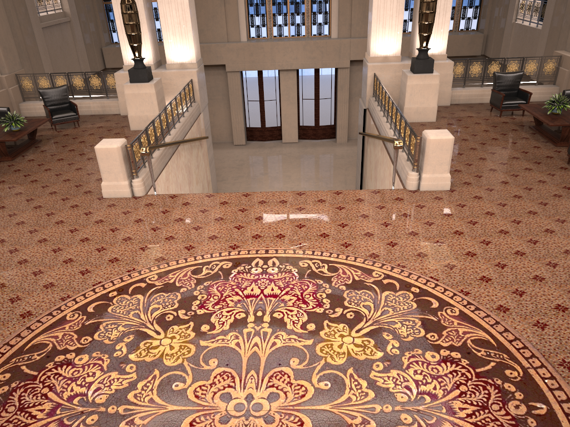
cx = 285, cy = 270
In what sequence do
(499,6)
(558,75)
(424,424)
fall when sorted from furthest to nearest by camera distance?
(499,6)
(558,75)
(424,424)

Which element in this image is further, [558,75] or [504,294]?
[558,75]

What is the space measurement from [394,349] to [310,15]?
53.5 feet

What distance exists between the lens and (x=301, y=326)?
4762 millimetres

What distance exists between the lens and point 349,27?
17094 millimetres

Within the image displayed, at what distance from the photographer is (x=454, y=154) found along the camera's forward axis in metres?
8.74

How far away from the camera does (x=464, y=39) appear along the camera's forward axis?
16923 mm

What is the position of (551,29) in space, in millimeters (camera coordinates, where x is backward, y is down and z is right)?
(-12689, -6217, 6906)

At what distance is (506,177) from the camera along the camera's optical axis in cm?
775

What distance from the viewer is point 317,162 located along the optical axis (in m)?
17.3

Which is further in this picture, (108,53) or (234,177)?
(108,53)

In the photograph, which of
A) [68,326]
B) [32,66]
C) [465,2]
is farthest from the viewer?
[465,2]

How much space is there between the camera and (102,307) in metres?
5.16

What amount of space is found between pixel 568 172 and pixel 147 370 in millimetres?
7153

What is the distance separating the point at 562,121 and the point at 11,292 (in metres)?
9.05

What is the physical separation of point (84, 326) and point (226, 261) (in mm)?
1752

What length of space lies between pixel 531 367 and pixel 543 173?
4814mm

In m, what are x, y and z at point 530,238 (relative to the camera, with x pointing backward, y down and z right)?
(-6.05, -0.38, 3.02)

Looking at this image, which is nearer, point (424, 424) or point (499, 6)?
point (424, 424)

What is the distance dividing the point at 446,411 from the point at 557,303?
1.99 m

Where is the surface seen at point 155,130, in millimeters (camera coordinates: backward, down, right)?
(-8538, -2419, -2253)

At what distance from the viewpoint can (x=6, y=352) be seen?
4592 mm

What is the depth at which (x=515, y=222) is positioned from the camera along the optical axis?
643 cm
